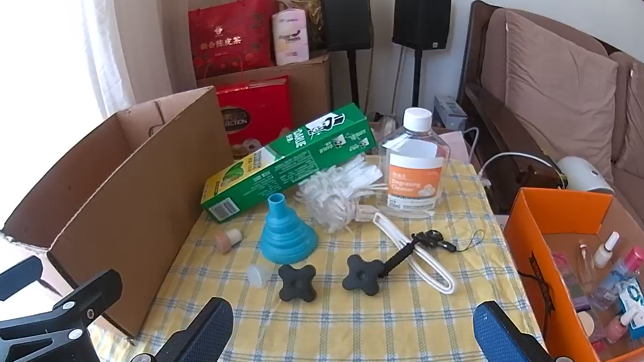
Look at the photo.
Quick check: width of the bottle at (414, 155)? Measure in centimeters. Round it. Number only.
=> 7
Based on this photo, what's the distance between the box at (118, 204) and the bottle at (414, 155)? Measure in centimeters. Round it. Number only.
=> 31
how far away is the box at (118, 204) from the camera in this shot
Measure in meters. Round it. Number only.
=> 0.21
